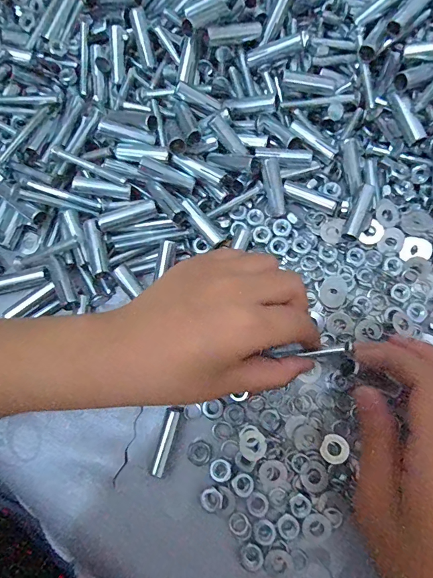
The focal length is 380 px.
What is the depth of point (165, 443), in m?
0.226
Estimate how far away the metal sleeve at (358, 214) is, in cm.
25.4
